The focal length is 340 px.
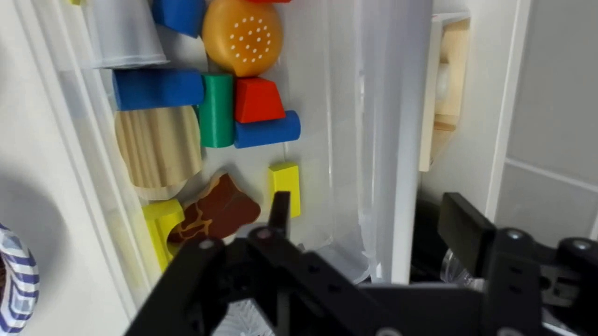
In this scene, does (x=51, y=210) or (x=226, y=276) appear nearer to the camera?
(x=226, y=276)

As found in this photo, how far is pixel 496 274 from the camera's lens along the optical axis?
0.092m

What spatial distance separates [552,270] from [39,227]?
33.5 cm

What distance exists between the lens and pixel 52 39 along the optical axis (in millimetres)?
241

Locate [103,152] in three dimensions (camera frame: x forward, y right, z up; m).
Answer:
(0.280, -0.162, 0.014)

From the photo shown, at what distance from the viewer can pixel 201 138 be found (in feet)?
0.975

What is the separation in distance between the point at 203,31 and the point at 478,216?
0.243m

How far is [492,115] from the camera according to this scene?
38.3cm

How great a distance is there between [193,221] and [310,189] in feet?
0.447

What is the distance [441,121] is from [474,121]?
3.6 centimetres

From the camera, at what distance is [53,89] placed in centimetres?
25.0

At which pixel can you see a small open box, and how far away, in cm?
(446,94), 40.3 cm

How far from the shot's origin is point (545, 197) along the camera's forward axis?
0.380 m

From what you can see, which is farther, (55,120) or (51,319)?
(51,319)

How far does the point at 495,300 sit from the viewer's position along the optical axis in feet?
0.262

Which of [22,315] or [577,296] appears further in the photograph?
[22,315]

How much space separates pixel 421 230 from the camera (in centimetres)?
45.2

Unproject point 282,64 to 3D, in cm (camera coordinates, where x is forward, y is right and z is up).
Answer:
(32.7, -1.9, 10.0)
